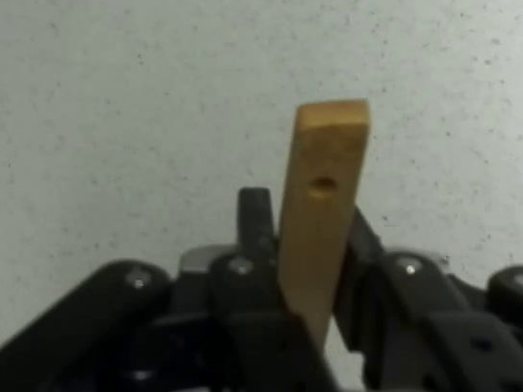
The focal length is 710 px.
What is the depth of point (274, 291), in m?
0.119
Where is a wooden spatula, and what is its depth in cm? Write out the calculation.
Position in the image: (317, 228)
Edge pixels: (281, 215), (351, 226)
Size in the image = √((351 − 281)² + (226 − 215)²) = 71 px
Physical size ≈ 1.3 cm
Depth = focal length × physical size / size in the image = 710 × 1.3 / 71 = 13.0 cm
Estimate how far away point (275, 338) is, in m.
0.098
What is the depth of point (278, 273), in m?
0.128
